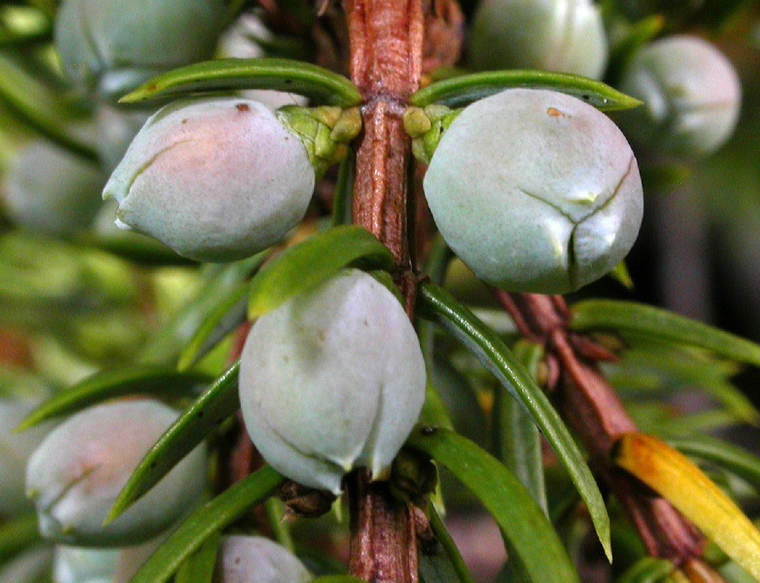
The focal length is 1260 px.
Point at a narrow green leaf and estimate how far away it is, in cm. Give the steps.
Pixel: (520, 389)
Edges: (429, 282), (609, 558)
Apparent size = √((609 − 429)² + (558 − 282)²) = 330 px
Actual size ≈ 1.2 cm
Depth = focal length × actual size / apparent size = 1260 × 1.2 / 330 = 4.6 cm
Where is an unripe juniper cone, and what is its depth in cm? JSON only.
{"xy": [332, 381], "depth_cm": 4.2}
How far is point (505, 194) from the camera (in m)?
0.044
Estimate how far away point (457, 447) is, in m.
0.047
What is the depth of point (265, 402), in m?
0.042
